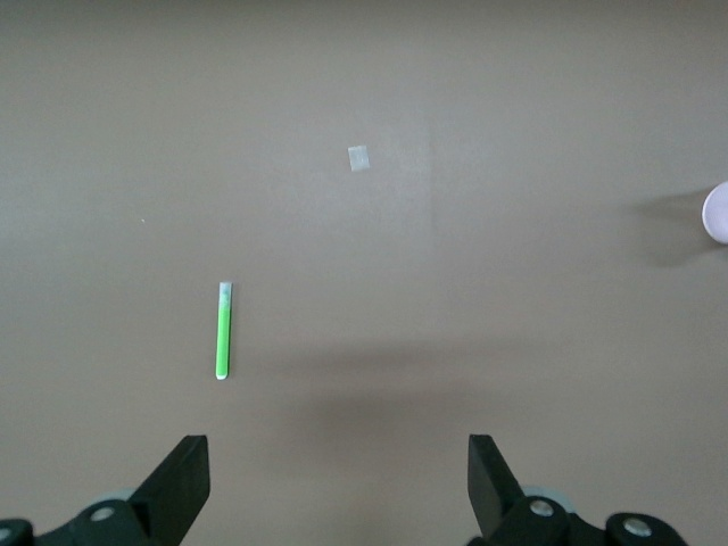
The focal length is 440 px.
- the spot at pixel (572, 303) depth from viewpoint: 57.4 cm.
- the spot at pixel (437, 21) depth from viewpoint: 54.5 cm.
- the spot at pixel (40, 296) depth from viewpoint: 60.7 cm.
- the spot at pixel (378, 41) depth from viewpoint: 55.1 cm.
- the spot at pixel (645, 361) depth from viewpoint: 57.7 cm.
